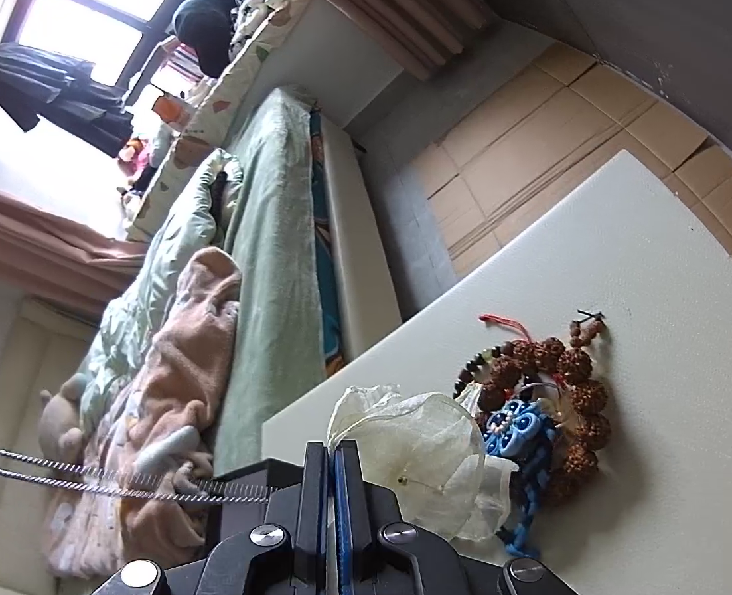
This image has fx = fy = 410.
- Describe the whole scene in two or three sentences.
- A black gripper reaches over a white tabletop holding beaded bracelets, a blue braided ornament and a sheer pale pouch. Beyond it is a bed with green bedding and a pinkish-brown fuzzy blanket, beside a bright window with pink curtains. Flattened brown cardboard covers part of the grey floor.
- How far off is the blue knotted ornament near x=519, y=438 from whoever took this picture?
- 171 millimeters.
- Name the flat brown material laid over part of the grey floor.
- Cardboard
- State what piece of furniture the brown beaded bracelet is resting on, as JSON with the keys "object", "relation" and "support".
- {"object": "brown beaded bracelet", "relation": "on", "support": "white table"}
